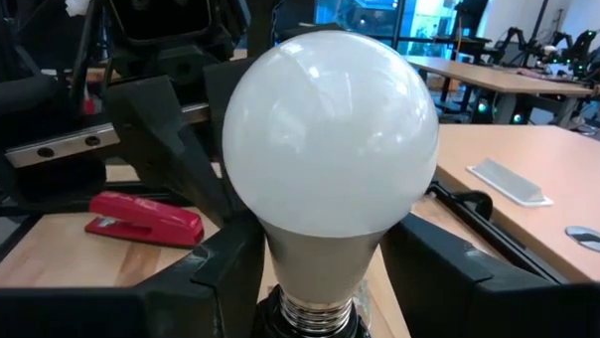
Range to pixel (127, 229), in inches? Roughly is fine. 19 in
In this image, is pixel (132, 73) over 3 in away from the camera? Yes
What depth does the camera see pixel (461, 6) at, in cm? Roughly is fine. 363 cm
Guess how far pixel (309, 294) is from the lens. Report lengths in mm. 97 mm
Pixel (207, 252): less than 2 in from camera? No
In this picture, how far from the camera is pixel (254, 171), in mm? 73 mm
